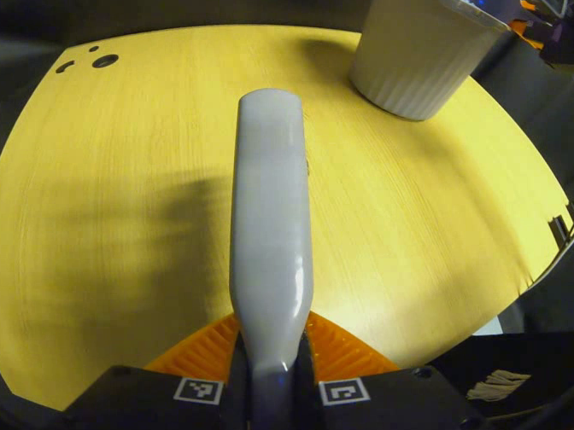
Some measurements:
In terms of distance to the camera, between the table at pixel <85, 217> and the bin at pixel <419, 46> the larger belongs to the bin.
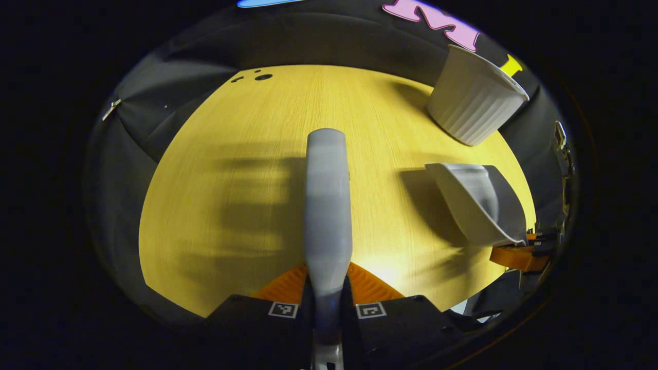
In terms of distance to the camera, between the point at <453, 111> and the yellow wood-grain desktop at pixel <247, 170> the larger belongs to the point at <453, 111>.
